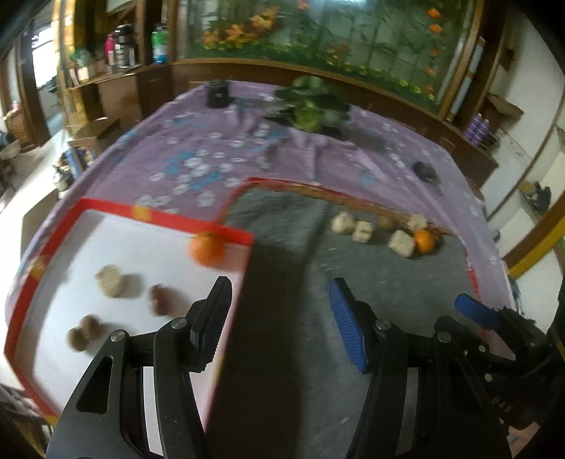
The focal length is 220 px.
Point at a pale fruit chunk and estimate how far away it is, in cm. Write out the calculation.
Location: (342, 224)
Edge pixels: (331, 222), (355, 222)
Size in the image = 355 − 331 = 24 px
Physical size ≈ 3.0 cm
Distance from the camera = focal length × physical size ÷ size in the image = 220 × 3.0 ÷ 24 = 27.5 cm
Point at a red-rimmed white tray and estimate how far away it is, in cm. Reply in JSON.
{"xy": [144, 241], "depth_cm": 20.9}
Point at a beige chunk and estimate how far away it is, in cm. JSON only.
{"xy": [401, 243], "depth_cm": 24.1}
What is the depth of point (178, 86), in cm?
110.1
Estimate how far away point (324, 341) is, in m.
0.179
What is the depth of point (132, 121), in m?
1.103
